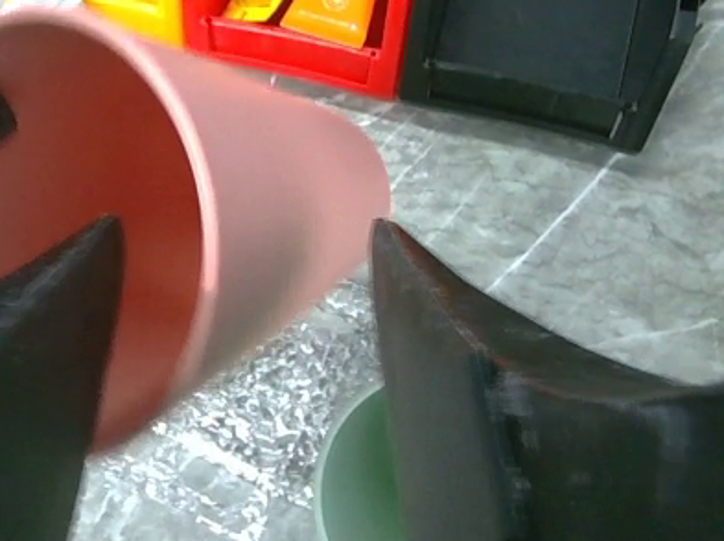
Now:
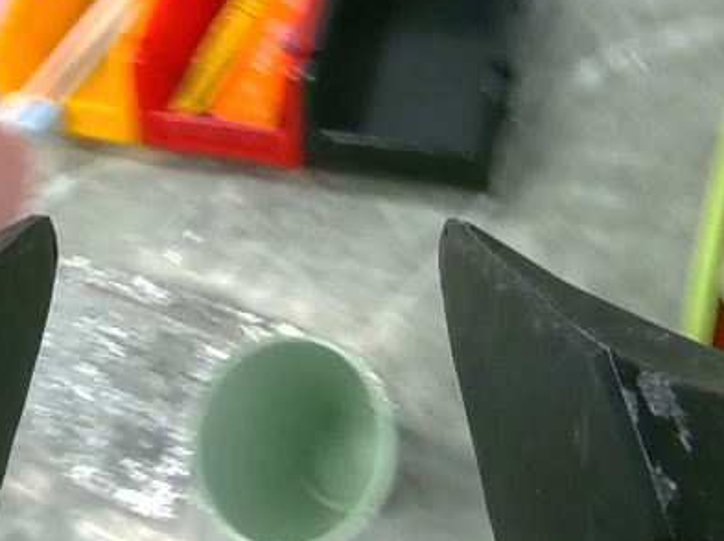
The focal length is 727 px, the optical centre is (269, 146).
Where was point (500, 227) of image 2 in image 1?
[634, 191]
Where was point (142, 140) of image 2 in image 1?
[192, 52]
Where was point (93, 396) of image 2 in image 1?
hidden
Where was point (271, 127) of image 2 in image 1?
[360, 47]
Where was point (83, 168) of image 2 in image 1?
hidden
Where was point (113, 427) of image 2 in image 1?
hidden
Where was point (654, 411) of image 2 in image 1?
on the gripper
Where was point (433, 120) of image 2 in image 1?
[557, 45]
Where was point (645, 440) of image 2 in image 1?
on the gripper
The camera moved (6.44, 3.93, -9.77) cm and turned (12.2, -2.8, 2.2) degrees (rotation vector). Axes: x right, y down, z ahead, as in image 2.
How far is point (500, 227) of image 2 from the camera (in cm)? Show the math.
Match in image 1: (634, 191)
Lens distortion: small
Without the rotation = (634, 191) rotated by (-12.2, 2.8, -2.2) degrees = (698, 338)
Disparity in x = 698 − 500 = 198 px
Pixels from centre = 698 − 269 = 429 px
Depth = (focal length × move right − pixels from centre × move ahead) / disparity = (727 × 6.44 − 429 × (-9.77)) / 198 = (4681.88 − (-4191.33)) / 198 = 8873.21 / 198 = 44.8 cm
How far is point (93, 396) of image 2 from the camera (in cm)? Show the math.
Match in image 1: hidden, so can't triangulate
Estimated depth ≈ 47.3 cm
